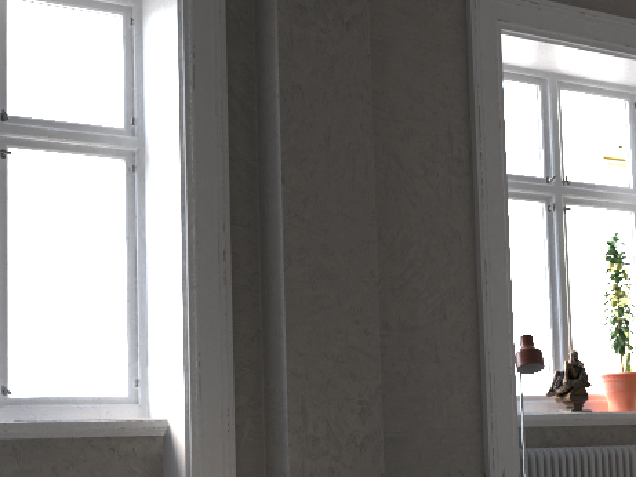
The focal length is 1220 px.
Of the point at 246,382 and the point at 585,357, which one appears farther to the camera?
the point at 585,357

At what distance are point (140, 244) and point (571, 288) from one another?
6.90m

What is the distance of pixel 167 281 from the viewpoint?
5.11 meters

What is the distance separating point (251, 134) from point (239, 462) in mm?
1395

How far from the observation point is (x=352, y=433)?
5.06 meters

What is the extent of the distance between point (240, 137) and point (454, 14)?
138cm

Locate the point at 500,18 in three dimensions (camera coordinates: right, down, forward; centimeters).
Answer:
(89, -107, 608)

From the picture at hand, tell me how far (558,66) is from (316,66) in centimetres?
191

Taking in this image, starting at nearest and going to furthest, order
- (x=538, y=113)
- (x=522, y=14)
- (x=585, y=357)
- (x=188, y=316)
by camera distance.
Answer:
(x=188, y=316)
(x=522, y=14)
(x=538, y=113)
(x=585, y=357)

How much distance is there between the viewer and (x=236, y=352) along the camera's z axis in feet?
16.6

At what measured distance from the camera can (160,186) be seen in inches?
206

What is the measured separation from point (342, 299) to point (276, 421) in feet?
1.92

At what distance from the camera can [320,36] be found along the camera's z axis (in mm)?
5294

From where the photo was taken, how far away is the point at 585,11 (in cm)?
638

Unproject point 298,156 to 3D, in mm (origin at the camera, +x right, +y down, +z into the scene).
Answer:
(-80, -340, 5140)

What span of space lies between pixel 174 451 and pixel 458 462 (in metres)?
1.39

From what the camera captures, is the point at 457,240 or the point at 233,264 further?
the point at 457,240

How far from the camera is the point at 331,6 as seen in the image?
17.5 ft

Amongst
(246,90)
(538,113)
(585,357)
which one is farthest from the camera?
(585,357)

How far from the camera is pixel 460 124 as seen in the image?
588 cm

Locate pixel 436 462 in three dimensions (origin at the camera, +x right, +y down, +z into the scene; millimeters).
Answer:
(540, 1020, 5501)

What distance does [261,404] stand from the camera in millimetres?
5084

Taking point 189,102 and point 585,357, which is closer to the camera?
point 189,102
